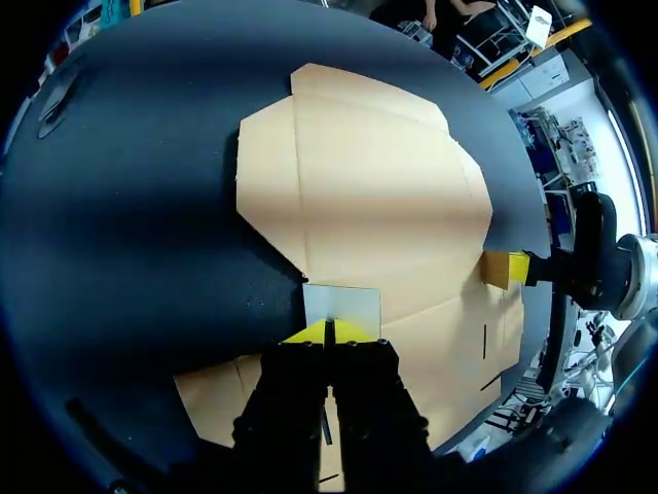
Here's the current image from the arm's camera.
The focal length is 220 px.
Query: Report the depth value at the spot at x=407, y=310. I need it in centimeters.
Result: 14.4
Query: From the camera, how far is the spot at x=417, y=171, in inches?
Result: 6.6
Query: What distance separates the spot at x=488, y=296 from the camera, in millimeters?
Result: 188
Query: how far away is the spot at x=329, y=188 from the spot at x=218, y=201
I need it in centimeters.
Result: 6.8
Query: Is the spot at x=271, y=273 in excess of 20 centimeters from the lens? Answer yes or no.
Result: No
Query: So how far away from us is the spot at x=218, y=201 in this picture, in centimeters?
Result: 11.1
